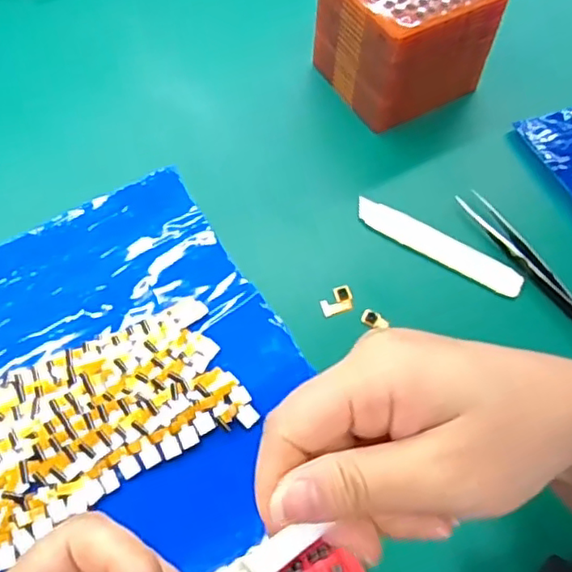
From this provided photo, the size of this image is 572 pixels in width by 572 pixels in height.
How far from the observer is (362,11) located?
347 millimetres

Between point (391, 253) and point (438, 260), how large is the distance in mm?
28

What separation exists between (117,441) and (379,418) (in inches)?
6.24

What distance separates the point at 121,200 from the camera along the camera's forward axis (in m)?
0.370

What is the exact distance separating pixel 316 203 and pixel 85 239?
141 mm

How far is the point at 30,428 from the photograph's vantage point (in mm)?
302

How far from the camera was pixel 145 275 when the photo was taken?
34.6 centimetres

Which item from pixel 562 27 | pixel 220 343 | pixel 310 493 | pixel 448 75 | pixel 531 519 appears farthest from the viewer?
pixel 562 27

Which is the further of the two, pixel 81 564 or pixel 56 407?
pixel 56 407

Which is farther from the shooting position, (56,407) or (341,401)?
(56,407)

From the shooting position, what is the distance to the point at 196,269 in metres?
0.346

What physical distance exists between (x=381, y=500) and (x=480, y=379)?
46 millimetres

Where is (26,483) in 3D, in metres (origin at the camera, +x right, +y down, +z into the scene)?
(-0.120, 0.091, 0.290)

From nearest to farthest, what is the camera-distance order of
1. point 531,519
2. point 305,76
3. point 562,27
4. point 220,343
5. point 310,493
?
1. point 310,493
2. point 531,519
3. point 220,343
4. point 305,76
5. point 562,27

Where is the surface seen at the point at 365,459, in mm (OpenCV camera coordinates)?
(24, 51, 184)

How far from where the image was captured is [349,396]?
189mm

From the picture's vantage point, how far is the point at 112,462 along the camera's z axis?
29.4 centimetres

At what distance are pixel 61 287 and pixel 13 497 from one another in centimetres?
11.2

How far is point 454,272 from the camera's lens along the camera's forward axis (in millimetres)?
346

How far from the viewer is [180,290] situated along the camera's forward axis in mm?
339

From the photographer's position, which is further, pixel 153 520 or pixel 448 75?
pixel 448 75

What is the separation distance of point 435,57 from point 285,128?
114mm

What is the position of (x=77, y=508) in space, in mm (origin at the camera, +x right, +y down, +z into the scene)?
(-94, 100, 284)
